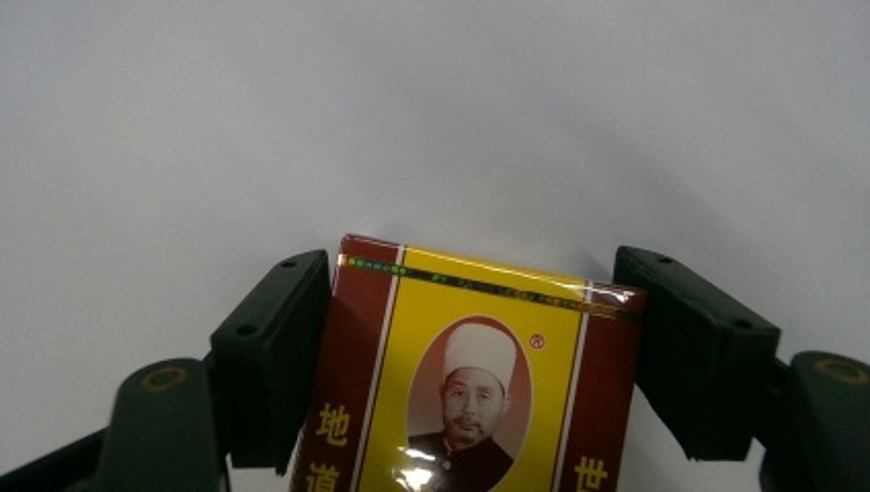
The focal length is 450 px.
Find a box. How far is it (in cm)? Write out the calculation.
Pixel: (475, 365)
Opposite edges: (319, 362), (627, 413)
Apparent size = sqrt((627 - 319)^2 + (413 - 362)^2) = 312 px
Real size: about 4.9 cm
Distance = focal length * real size / apparent size = 450 * 4.9 / 312 = 7.1 cm
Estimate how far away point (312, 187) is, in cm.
11.0
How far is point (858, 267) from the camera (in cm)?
10.6
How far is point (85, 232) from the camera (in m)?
0.111
